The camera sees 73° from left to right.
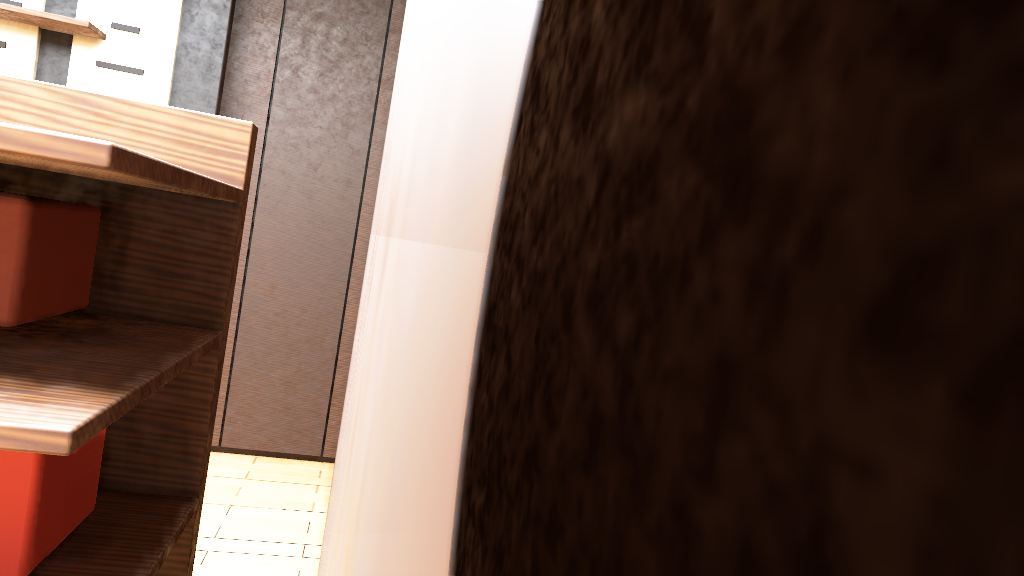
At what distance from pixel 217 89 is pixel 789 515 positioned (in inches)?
151.63

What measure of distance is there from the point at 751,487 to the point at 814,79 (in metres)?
0.206

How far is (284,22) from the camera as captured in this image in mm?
3780

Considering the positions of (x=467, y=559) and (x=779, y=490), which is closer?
(x=779, y=490)

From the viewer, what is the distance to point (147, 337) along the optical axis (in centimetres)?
125.3

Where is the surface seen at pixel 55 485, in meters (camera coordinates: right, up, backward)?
(-0.687, -0.297, -1.041)

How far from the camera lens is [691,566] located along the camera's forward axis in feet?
1.278

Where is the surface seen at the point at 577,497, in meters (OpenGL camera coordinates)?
(0.055, -0.177, -0.585)

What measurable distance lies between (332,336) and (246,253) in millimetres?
658

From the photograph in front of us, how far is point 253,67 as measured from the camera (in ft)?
12.353

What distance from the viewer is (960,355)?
239 mm

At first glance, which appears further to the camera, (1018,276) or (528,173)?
(528,173)

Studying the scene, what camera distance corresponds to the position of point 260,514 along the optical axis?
3.201 m

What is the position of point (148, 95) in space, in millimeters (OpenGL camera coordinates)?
(-1844, 977, -3508)

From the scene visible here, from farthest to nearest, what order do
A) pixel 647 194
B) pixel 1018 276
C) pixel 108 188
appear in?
pixel 108 188, pixel 647 194, pixel 1018 276

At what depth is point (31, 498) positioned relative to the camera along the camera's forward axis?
97.7cm

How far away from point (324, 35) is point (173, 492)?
9.881ft

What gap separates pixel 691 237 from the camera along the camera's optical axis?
452 millimetres

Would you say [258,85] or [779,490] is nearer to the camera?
[779,490]

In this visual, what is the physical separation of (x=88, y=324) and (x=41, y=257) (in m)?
0.315

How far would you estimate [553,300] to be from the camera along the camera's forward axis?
2.460 ft

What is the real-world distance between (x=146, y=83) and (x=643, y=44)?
3.604m

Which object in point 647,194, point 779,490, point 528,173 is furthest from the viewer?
point 528,173
